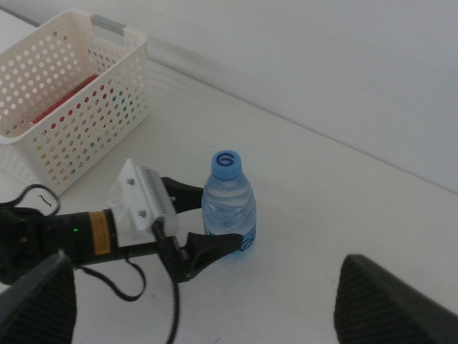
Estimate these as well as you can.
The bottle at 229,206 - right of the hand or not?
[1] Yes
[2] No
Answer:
[1] Yes
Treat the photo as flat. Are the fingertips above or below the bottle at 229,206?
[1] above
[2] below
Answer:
[2] below
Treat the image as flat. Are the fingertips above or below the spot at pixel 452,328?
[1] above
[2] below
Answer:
[1] above
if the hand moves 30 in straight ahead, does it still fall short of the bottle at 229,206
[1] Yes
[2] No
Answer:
[2] No
